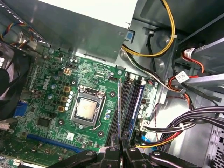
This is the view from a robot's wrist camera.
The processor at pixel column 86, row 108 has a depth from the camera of 0.250 m.
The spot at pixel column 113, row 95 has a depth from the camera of 0.260 m.
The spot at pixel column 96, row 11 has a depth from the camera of 0.121 m.
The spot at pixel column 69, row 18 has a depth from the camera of 0.136 m.
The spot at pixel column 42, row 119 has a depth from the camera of 0.248 m.
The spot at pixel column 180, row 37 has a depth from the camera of 0.279 m.
